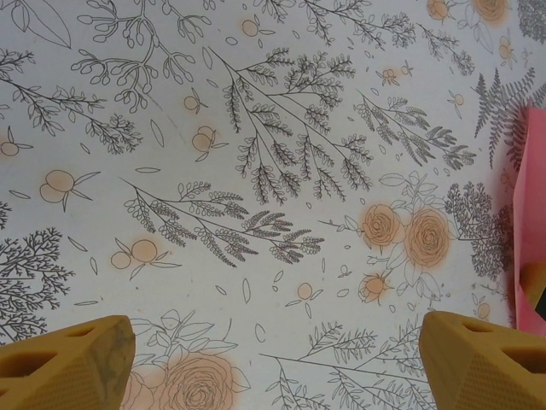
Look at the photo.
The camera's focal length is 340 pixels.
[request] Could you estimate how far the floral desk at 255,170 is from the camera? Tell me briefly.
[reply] About 7.2 inches from the camera.
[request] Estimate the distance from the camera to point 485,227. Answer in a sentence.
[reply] The depth is 9.8 inches.
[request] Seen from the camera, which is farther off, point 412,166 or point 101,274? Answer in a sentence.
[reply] Point 412,166 is more distant.
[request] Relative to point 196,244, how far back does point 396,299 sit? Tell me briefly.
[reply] Approximately 1.9 inches.
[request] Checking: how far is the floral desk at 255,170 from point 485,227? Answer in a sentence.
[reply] The distance is about 7.3 inches.
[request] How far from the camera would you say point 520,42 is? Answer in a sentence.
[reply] It's about 10.6 inches away.
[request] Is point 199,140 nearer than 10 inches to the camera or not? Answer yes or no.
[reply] Yes
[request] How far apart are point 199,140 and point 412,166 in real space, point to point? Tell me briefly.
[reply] Estimated: 5.6 inches.
